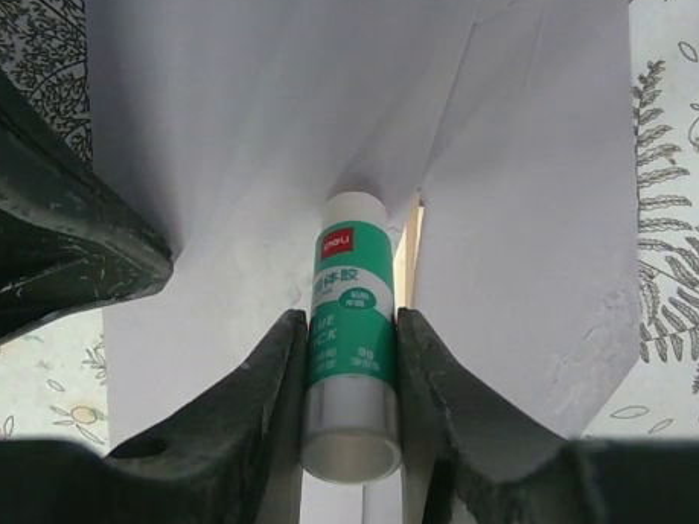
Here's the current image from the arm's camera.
Operator: hey which is further back, the spot at (544, 316) or the spot at (418, 139)
A. the spot at (418, 139) B. the spot at (544, 316)
Robot: B.
Operator: depth of the spot at (331, 242)
A. 18 inches B. 11 inches C. 6 inches
Robot: C.
Operator: I want to know how far the spot at (159, 110) is from the camera.
A. 13 inches B. 3 inches C. 7 inches
Robot: C.
Operator: Is it more than 5 inches from the camera to the spot at (597, 89)?
A. Yes B. No
Robot: A.
Operator: How far do you reckon the spot at (544, 316) is from the spot at (418, 139)?
A. 6 inches B. 12 inches C. 3 inches D. 1 inch
Robot: C.
Operator: At what distance from the camera does the spot at (596, 223) appear?
A. 5 inches B. 15 inches C. 7 inches D. 10 inches
Robot: C.
Operator: From the camera, how far is the spot at (28, 360)?
A. 4 inches B. 8 inches
Robot: B.
